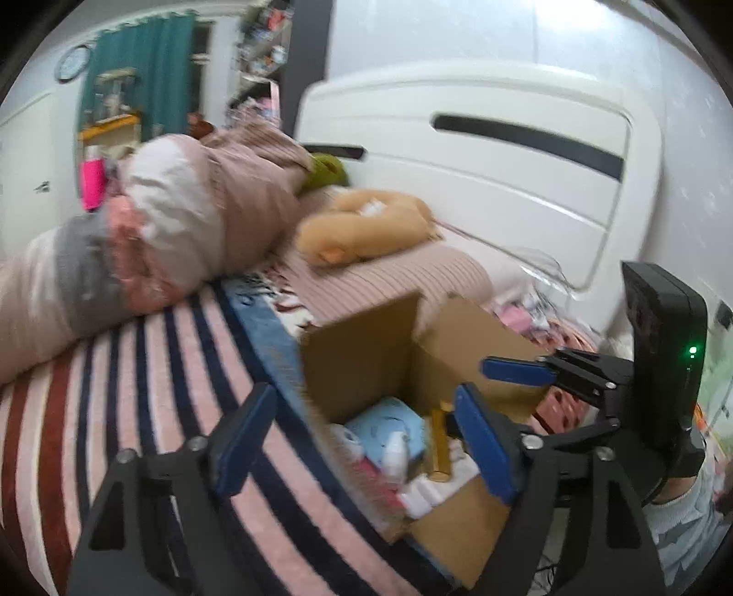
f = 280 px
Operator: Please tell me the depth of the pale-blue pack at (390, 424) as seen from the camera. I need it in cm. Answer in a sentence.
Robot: The estimated depth of the pale-blue pack at (390, 424) from the camera is 30.4 cm.
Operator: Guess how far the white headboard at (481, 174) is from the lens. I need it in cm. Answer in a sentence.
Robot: The depth of the white headboard at (481, 174) is 60.7 cm.
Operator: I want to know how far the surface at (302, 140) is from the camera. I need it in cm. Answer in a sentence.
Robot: The depth of the surface at (302, 140) is 121.1 cm.
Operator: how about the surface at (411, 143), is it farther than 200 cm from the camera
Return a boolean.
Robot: false
